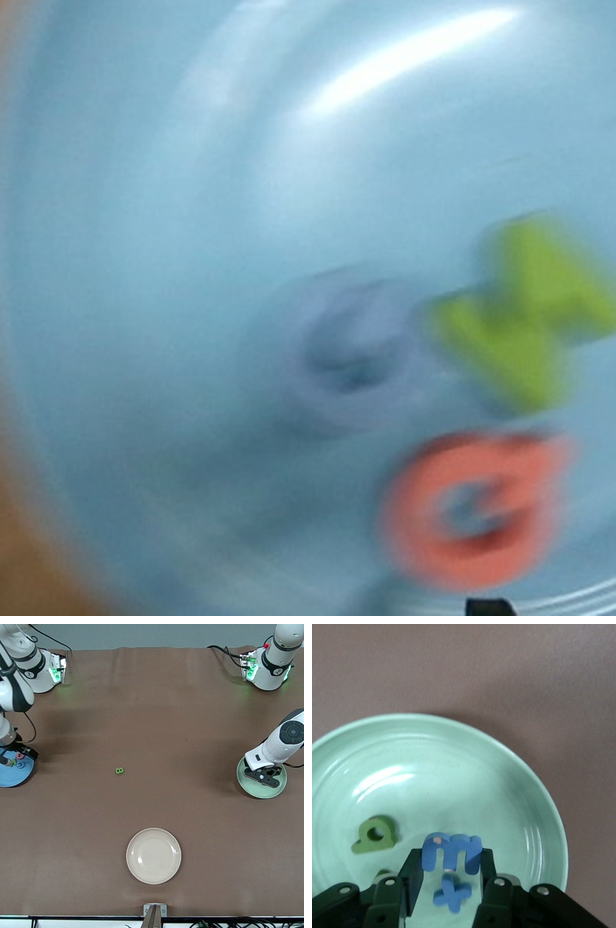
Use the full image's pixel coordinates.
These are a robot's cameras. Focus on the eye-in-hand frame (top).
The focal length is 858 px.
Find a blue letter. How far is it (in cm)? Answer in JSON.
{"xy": [347, 349], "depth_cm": 17.3}
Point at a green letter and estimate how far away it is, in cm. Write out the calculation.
Position in the image: (530, 312)
Opposite edges: (475, 376), (588, 252)
Size in the image = sqrt((588 - 475)^2 + (376 - 252)^2) = 168 px
Actual size ≈ 3.3 cm
Distance from the camera = focal length * actual size / size in the image = 858 * 3.3 / 168 = 16.9 cm
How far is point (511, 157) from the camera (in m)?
0.17
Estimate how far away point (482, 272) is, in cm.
17.2
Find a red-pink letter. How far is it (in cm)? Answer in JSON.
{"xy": [476, 506], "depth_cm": 17.4}
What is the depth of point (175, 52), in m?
0.17
